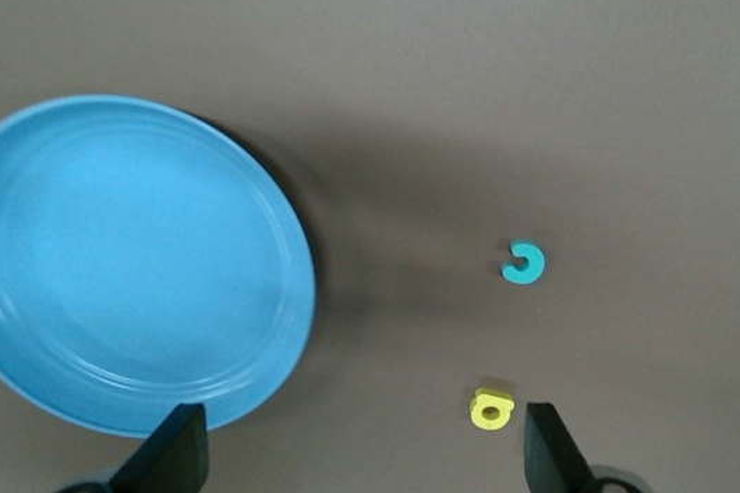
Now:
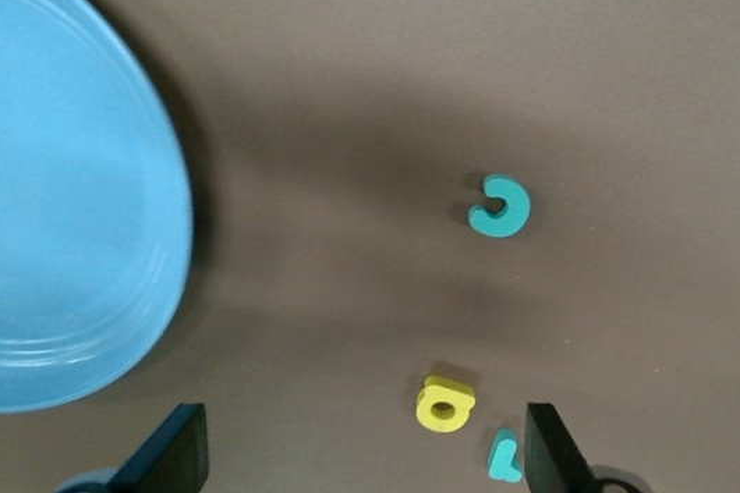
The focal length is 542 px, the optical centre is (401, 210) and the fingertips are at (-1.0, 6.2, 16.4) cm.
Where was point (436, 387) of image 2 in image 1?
[485, 395]
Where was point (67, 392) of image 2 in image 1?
[218, 418]
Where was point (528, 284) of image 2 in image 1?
[547, 315]
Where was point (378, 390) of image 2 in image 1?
[441, 402]
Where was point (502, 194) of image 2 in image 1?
[524, 254]
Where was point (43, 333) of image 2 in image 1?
[192, 377]
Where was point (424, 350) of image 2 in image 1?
[473, 368]
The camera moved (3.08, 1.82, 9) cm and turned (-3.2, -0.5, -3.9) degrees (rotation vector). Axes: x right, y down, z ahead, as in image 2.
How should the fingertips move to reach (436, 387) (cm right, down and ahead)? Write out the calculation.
Match in image 1: (485, 395)
Lens distortion: small
With the camera's turn undone = (485, 395) rotated by (3.2, 0.5, 3.9) degrees = (477, 367)
Parallax in x = 477 − 436 = 41 px
Pixels from centre = 477 − 401 = 76 px
Depth = (focal length × move right − pixels from centre × move ahead) / parallax = (542 × 3.08 − 76 × 9) / 41 = (1669.36 − 684) / 41 = 985.36 / 41 = 24.0 cm
Right of the camera = (x − centre x) × depth / focal length = (436 − 401) × 24.0 / 542 = 1.5 cm
Down from the camera = (y − centre y) × depth / focal length = (387 − 210) × 24.0 / 542 = 7.8 cm
From the fingertips = (right, down, depth) − fingertips = (1.5, 7.8, 24.0) − (-1.0, 6.2, 16.4) = (2.5, 1.6, 7.6) cm
Would closing now pinch that exact spot? no
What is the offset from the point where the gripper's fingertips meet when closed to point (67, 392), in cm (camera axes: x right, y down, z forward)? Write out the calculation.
Match in image 1: (218, 418)
Lens distortion: small
With the camera's turn undone = (218, 418) rotated by (3.2, 0.5, 3.9) degrees = (214, 371)
Parallax in x = 214 − 67 = 147 px
Pixels from centre = 214 − 401 = -187 px
Depth = (focal length × move right − pixels from centre × move ahead) / parallax = (542 × 3.08 − (-187) × 9) / 147 = (1669.36 − (-1683)) / 147 = 3352.36 / 147 = 22.8 cm
Right of the camera ≈ -14.2 cm
Down from the camera ≈ 7.7 cm
From the fingertips = (right, down, depth) − fingertips = (-14.2, 7.7, 22.8) − (-1.0, 6.2, 16.4) = (-13.2, 1.5, 6.4) cm
Would closing now pinch that exact spot? no
